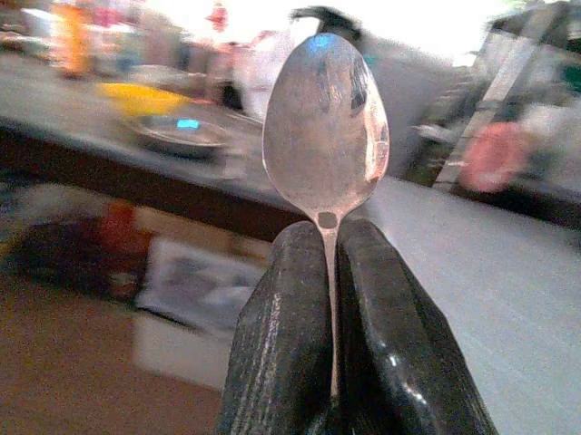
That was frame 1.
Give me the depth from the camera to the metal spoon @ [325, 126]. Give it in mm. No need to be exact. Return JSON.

{"estimate_mm": 116}

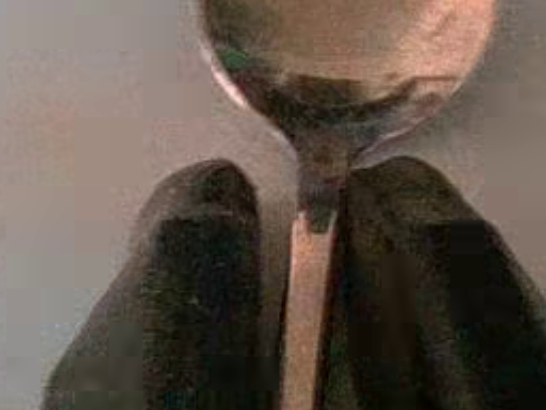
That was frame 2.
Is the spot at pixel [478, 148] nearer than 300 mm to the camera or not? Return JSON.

{"estimate": true}

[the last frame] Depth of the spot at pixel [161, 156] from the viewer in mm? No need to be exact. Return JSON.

{"estimate_mm": 113}

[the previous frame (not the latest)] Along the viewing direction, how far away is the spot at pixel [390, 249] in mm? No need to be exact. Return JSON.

{"estimate_mm": 76}

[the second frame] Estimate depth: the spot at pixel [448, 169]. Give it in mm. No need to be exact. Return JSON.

{"estimate_mm": 113}

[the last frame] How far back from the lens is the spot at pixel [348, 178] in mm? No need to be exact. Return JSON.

{"estimate_mm": 100}

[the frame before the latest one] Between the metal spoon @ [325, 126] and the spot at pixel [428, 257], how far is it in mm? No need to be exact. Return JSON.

{"estimate_mm": 406}

